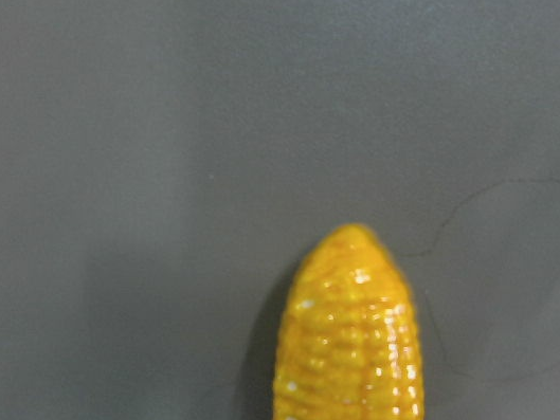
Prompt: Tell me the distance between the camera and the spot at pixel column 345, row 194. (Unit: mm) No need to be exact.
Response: About 146 millimetres.

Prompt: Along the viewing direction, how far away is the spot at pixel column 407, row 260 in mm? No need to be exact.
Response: About 150 millimetres.

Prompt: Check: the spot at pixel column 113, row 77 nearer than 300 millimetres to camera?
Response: Yes.

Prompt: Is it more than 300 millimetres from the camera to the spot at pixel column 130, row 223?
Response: No.

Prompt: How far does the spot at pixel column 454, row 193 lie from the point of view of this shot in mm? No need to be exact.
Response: About 147 millimetres.

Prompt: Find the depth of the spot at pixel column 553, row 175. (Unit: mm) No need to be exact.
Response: About 146 millimetres.

